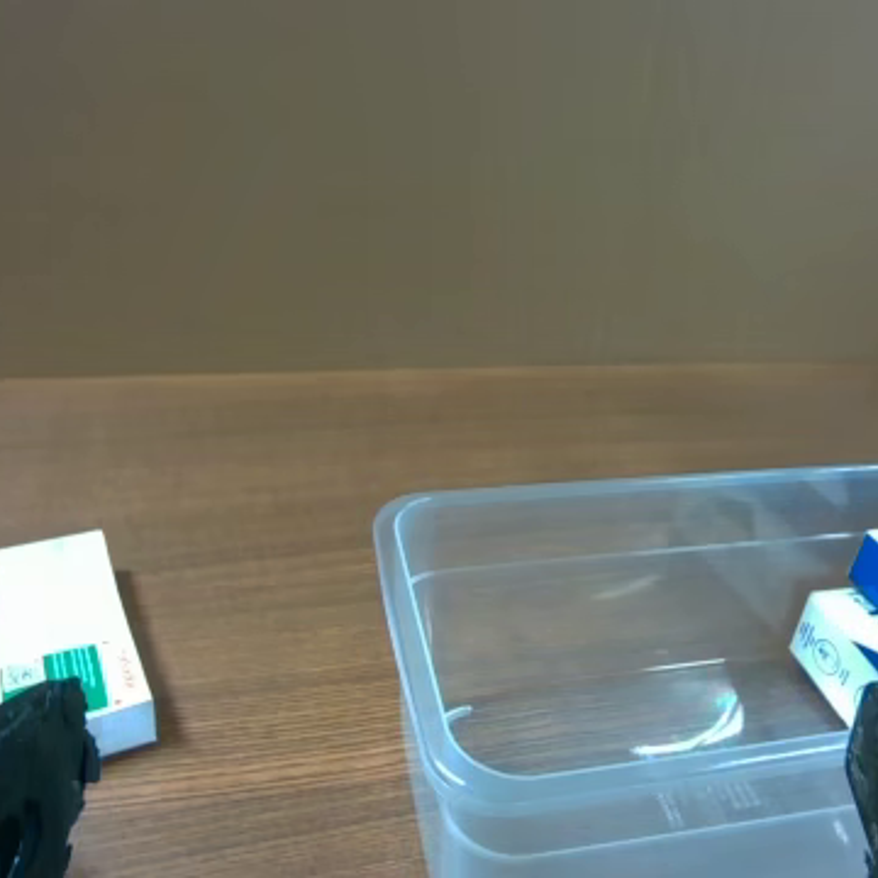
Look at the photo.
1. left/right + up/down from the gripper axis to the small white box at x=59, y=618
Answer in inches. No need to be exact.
7 in to the left, 5 in down.
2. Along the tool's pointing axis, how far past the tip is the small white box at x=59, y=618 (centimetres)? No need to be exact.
18 cm forward.
